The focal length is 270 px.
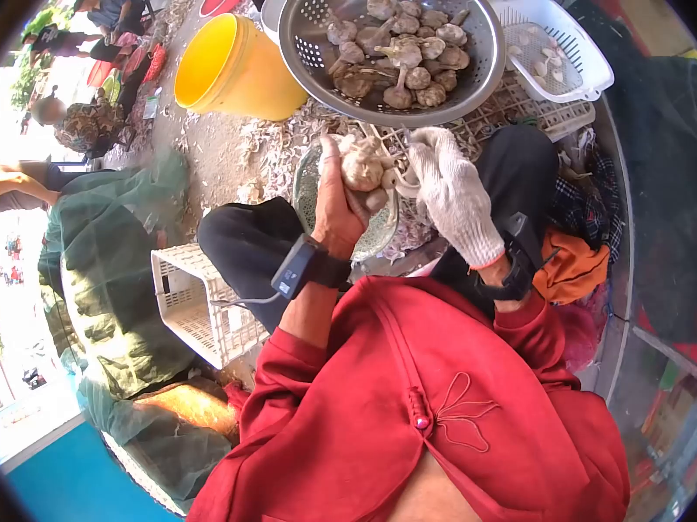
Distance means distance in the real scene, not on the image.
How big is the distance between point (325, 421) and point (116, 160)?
270.7 cm

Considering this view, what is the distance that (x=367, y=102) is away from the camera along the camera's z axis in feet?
1.375

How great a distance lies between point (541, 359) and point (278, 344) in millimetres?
321

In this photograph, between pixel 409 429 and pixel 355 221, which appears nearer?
pixel 409 429

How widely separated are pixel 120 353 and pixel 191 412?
0.509m

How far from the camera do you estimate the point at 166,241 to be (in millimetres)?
1450

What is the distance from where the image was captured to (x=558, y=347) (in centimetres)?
23.0

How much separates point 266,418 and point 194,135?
143.9 centimetres

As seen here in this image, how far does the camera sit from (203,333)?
1006 millimetres

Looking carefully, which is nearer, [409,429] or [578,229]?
[409,429]

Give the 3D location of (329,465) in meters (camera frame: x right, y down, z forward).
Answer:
(-0.016, 0.158, 0.162)

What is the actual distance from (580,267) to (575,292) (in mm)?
97

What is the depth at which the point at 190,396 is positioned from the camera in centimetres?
121.4

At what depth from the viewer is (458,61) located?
341mm

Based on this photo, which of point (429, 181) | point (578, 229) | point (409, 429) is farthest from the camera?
point (578, 229)

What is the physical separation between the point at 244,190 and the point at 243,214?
0.557m

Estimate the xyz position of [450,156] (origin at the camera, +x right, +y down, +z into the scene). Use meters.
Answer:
(0.098, -0.102, 0.233)

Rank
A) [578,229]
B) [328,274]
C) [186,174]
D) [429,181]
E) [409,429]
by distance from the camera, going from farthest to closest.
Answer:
[186,174] > [578,229] > [328,274] > [429,181] > [409,429]

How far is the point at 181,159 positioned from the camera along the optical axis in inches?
44.84

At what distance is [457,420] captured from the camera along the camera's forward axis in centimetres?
17.4

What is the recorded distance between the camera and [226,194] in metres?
1.082

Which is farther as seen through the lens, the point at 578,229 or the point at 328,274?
the point at 578,229

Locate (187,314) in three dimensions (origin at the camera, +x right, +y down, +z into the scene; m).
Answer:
(-0.810, 0.262, 1.149)
